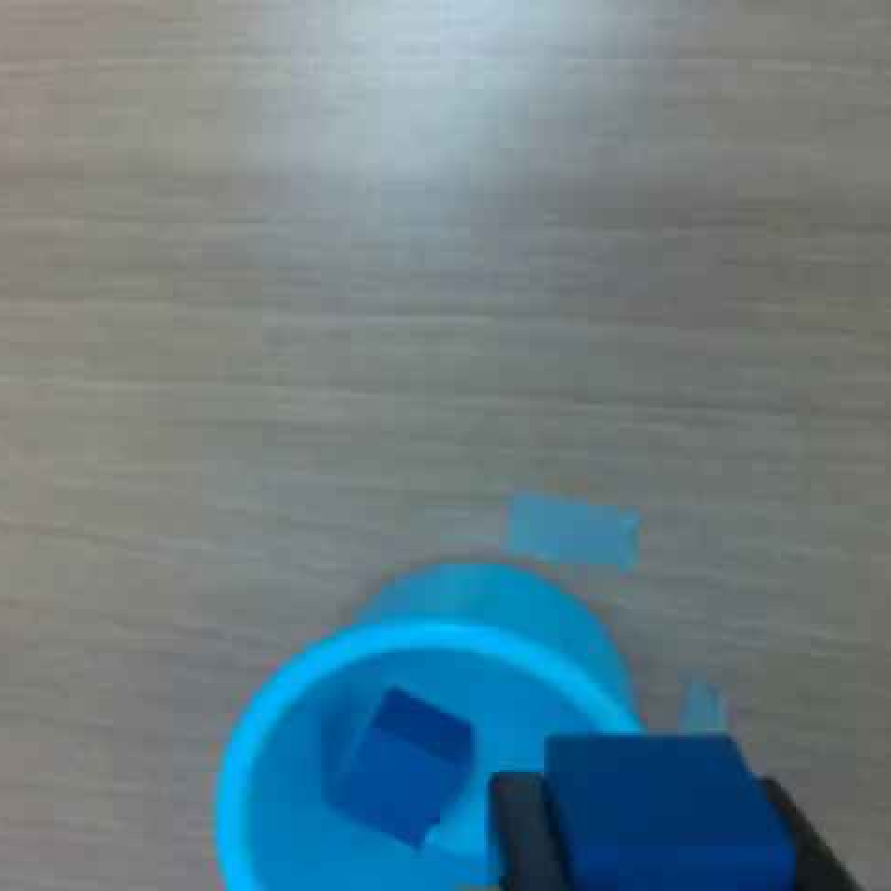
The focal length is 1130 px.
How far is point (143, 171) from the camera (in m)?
0.302
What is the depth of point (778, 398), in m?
0.285
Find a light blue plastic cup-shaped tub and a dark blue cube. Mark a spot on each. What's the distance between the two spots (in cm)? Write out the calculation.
Light blue plastic cup-shaped tub: at (487, 641), depth ≈ 23.3 cm
Dark blue cube: at (656, 812), depth ≈ 13.2 cm
Offset in the image plane ≈ 1.3 cm
Depth offset = 23.3 - 13.2 = 10.1 cm
Straight-line distance = √(offset in the image plane² + depth offset²) = √(1.3² + 10.1²) = 10.2 cm
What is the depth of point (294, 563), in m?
0.316
